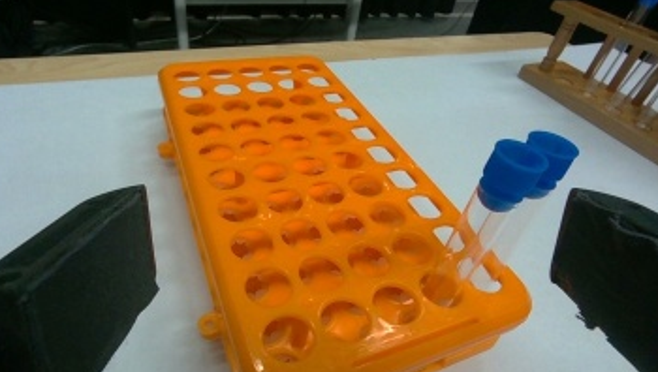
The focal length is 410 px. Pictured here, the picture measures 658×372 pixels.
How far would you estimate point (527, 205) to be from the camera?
150 mm

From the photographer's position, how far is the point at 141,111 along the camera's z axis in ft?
1.043

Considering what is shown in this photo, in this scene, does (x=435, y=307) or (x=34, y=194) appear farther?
(x=34, y=194)

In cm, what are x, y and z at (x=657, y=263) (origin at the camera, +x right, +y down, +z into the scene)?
(5.3, 1.3, 6.7)

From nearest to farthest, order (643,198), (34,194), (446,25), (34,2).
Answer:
1. (34,194)
2. (643,198)
3. (34,2)
4. (446,25)

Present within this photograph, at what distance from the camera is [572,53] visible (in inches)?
22.61

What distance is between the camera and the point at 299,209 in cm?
19.2

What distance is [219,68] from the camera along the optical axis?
29.0 centimetres

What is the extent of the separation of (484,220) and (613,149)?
32.1 cm

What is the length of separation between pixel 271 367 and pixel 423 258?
0.083 metres

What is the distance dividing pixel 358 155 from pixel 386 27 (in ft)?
7.636

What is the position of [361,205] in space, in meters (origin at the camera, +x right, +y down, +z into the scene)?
(0.016, 0.010, 0.200)

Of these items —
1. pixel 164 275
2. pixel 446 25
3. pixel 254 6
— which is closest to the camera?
pixel 164 275

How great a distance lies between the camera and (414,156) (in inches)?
12.87

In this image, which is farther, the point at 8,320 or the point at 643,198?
the point at 643,198

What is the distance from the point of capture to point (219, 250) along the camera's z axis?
167 mm

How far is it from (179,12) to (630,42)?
5.010 feet

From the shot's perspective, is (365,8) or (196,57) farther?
(365,8)

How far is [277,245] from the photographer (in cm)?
17.3

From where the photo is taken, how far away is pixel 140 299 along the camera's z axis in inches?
3.17

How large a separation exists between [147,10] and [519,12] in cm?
158.9

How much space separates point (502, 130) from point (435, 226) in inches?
8.72

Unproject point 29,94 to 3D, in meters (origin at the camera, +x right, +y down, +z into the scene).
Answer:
(-0.240, -0.073, 0.314)
